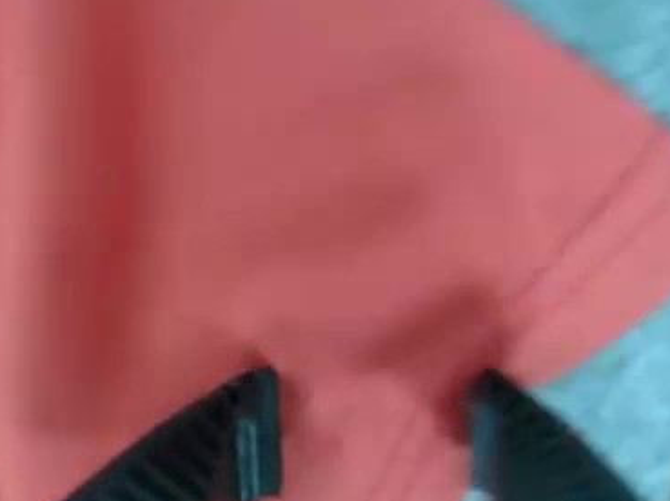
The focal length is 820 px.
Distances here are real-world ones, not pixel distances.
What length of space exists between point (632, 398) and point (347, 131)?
2.88 inches

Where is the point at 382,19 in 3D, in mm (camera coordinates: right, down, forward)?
(7, -33, 117)

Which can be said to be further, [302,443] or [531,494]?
[302,443]

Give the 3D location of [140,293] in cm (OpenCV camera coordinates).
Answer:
(-3.0, 0.7, 12.6)

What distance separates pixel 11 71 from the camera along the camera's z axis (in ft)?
0.370

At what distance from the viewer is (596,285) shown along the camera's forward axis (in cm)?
13.8

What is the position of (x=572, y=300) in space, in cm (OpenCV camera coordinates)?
(3.9, 0.8, 13.7)

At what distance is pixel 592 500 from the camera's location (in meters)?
0.098

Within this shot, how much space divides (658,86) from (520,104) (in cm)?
2.1

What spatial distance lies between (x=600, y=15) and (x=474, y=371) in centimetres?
5.8

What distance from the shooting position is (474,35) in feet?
0.397

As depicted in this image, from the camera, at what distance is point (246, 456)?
0.377 ft

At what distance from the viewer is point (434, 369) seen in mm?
134

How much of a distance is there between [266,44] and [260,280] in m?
0.035

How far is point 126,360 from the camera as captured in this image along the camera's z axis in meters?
0.129

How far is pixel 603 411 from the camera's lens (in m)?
0.150

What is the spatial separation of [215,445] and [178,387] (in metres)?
0.023

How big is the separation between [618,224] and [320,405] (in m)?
0.056

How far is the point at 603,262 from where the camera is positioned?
13.6cm
